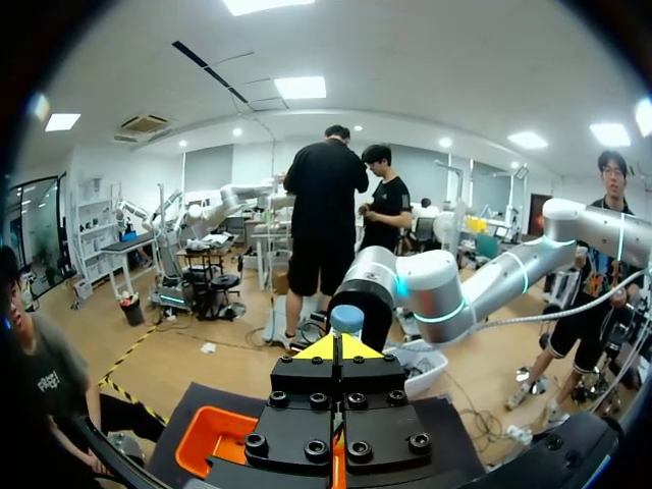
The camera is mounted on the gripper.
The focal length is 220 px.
Which is at a greater distance from the camera, the point at (332, 232) or the point at (470, 329)?

the point at (332, 232)

Does the point at (464, 108) sit beyond the 1 metre mark from the camera? Reply YES or NO.

YES

Distance of the point at (458, 321) from the lens?

around 0.32 metres

What distance separates the point at (464, 108) from the point at (312, 83)?

around 2.05 metres

distance camera the point at (312, 83)

around 1.91 metres

Depth estimate for the point at (294, 78), please.

around 1.79 metres

distance camera the point at (174, 293)

around 1.82 metres

how far away is the point at (332, 232) from the point at (294, 78)

around 1.96 metres

